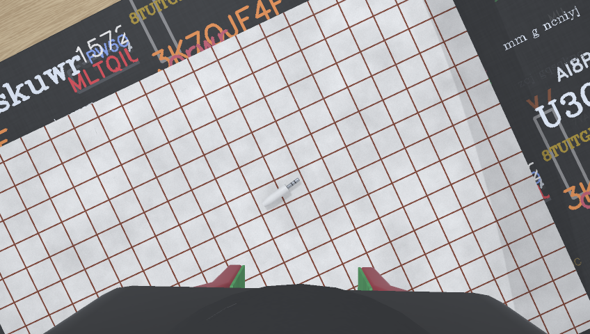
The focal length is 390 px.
[request] i need the depth for the surface at (174, 44)
I need it in centimeters. Format: JSON
[reply] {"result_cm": 37.8}
[request] Given the surface at (531, 97) and the surface at (40, 11), return the one closer to the camera. Format: JSON
[reply] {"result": "surface at (531, 97)"}
[request] The plug located at (278, 193) is how far from the camera in centimeters? Format: JSON
[reply] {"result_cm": 37.0}
[request] Report the depth value at the surface at (113, 211). I need it in centimeters. Format: JSON
[reply] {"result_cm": 37.9}
[request] please estimate depth for the surface at (468, 22)
I need it in centimeters. Format: JSON
[reply] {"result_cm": 37.7}
[request] distance from camera to the surface at (344, 197) in centimeters? Format: JSON
[reply] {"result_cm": 37.8}
[request] Give the depth of the surface at (574, 227) relative to the camera. I need it in centimeters. Format: JSON
[reply] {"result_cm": 38.2}
